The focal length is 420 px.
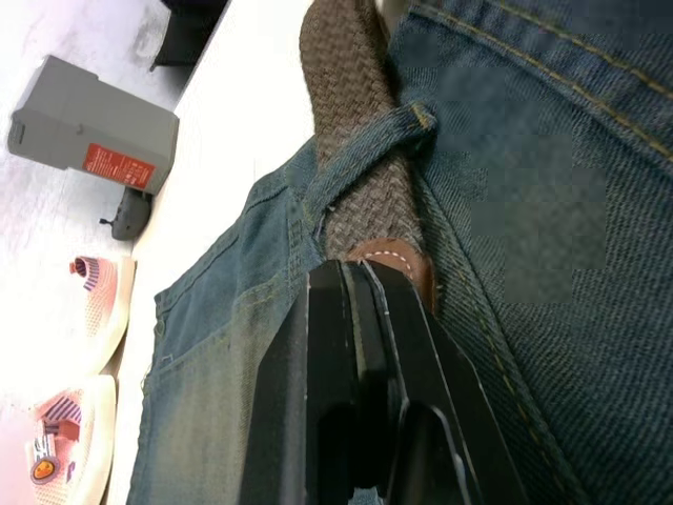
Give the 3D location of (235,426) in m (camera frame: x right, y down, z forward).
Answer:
(-0.051, 0.091, 0.214)

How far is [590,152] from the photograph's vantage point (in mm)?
82

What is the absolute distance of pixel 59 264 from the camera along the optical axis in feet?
1.849

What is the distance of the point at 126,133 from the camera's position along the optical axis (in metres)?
0.535

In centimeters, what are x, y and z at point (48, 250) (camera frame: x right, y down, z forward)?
(-39.1, -0.2, 56.5)

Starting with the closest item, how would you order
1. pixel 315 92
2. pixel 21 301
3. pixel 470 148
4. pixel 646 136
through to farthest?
pixel 646 136 → pixel 470 148 → pixel 315 92 → pixel 21 301

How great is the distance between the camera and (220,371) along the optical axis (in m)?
0.246

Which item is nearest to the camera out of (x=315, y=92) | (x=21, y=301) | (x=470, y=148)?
(x=470, y=148)

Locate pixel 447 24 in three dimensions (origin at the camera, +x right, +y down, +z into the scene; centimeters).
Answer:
(3.5, -7.0, 12.5)

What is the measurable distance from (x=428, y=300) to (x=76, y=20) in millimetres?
970

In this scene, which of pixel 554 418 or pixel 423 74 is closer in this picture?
pixel 554 418

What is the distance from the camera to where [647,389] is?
0.069 meters

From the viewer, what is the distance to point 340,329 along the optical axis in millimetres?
65

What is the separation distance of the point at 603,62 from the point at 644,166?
0.94 inches

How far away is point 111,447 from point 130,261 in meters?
0.251

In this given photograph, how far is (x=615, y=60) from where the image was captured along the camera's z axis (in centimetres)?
8.1

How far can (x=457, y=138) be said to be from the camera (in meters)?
0.115

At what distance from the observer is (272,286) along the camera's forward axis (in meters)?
0.222

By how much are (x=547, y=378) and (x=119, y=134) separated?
574 millimetres

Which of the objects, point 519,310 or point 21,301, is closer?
point 519,310

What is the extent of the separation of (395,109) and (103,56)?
86.0 cm

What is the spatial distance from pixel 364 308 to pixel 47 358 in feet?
1.880

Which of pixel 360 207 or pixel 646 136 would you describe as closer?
pixel 646 136
